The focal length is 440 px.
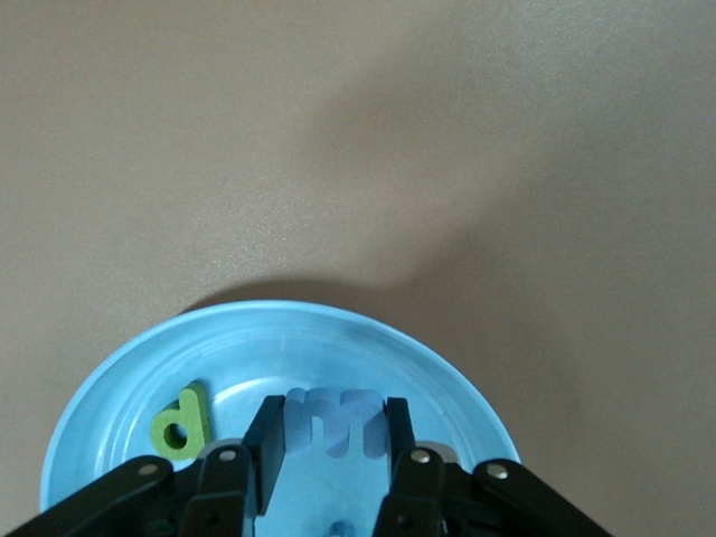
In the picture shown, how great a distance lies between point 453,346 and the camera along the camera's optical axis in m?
0.18

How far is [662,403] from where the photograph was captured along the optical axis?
0.612ft

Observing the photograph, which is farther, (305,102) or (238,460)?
(305,102)

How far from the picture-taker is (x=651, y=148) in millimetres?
168

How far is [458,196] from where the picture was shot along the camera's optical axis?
17.4cm

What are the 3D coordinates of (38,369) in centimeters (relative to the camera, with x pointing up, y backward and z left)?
(-4.4, -19.6, 14.7)

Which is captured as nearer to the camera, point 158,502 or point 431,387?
point 158,502

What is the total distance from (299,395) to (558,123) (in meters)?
0.14

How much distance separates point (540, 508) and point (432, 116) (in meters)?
0.14

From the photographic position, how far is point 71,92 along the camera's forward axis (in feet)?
0.57

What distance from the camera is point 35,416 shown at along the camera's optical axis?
201 millimetres

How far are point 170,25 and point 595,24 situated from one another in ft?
0.53

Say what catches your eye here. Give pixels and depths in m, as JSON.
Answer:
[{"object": "sky blue plate", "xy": [135, 386], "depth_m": 0.179}]

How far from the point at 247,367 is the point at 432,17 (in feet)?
0.52

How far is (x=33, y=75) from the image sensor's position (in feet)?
0.56

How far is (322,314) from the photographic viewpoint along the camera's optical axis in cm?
16.0

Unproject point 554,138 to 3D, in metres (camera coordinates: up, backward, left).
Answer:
(0.053, -0.168, -0.075)
